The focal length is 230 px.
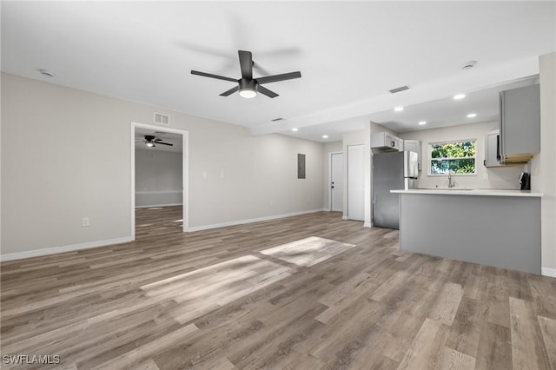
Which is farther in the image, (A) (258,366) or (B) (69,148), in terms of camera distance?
(B) (69,148)

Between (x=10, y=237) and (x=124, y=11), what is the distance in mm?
3591

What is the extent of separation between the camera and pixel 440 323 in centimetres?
183

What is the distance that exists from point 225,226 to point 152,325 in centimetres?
426

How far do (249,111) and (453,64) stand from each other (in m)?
3.65

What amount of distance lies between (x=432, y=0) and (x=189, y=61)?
107 inches

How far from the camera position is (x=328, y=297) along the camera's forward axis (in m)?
2.25

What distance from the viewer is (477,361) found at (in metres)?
1.43

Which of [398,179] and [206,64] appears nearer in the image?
[206,64]

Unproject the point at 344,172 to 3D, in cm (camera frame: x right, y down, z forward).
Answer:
(198, -38, 701)

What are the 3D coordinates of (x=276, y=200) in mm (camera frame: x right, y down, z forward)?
(-42, 488, 7543)

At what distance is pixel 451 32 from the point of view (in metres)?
2.50

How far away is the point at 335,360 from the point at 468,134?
6745 mm

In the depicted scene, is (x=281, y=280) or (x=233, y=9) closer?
(x=233, y=9)

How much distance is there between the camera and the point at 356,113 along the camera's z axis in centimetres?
477

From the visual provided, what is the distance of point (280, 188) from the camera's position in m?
7.65

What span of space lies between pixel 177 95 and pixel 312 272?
3.79m

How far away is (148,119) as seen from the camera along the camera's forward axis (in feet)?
15.8

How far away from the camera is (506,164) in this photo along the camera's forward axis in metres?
4.72

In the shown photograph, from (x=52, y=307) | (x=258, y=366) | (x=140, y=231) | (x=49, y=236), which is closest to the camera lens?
(x=258, y=366)

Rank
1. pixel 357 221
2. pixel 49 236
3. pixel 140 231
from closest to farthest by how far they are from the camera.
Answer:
pixel 49 236 → pixel 140 231 → pixel 357 221

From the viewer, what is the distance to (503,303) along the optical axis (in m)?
2.12

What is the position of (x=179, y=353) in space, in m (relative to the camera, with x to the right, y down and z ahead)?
(-0.63, 1.08, 1.50)
